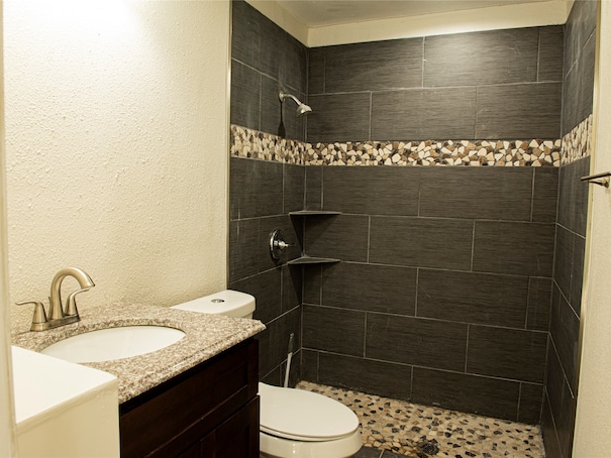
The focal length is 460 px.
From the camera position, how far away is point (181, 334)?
137cm

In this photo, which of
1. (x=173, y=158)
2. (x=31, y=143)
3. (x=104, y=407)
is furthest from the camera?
(x=173, y=158)

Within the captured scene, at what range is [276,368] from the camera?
8.88 ft

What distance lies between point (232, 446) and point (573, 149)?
1.83 meters

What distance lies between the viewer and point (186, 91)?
1.89 metres

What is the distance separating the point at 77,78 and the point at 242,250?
3.72 ft

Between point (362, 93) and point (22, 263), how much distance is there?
2.11 m

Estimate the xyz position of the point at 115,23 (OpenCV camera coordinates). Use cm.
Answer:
(-63, -68, 154)

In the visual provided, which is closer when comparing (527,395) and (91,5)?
(91,5)

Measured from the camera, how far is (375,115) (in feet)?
9.15

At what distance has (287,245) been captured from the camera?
265 centimetres

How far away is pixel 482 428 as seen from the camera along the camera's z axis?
2.54m

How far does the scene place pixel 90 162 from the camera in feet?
4.79

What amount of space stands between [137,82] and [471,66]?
5.98 ft

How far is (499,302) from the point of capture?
2.61 metres

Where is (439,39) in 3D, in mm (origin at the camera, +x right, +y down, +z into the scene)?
(762, -1074, 2626)

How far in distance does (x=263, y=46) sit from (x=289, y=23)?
0.39 meters

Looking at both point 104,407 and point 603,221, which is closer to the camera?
point 104,407

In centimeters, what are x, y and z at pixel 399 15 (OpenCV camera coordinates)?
(54, -124, 268)

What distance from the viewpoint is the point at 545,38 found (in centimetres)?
244

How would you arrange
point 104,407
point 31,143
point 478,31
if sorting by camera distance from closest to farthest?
1. point 104,407
2. point 31,143
3. point 478,31

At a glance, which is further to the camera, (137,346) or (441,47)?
(441,47)

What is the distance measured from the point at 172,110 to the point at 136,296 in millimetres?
725
